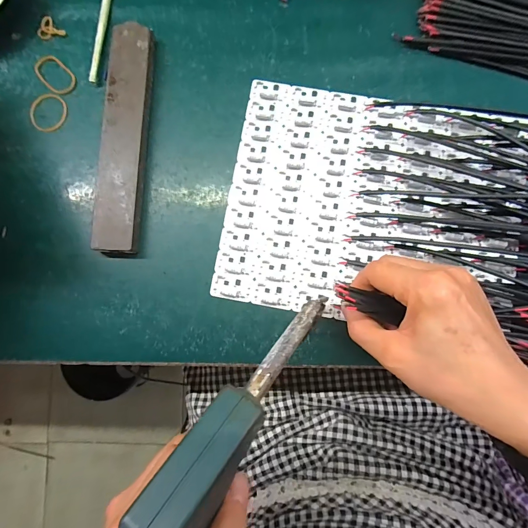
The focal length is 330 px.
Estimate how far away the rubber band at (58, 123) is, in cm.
30.2
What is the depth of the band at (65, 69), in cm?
30.8
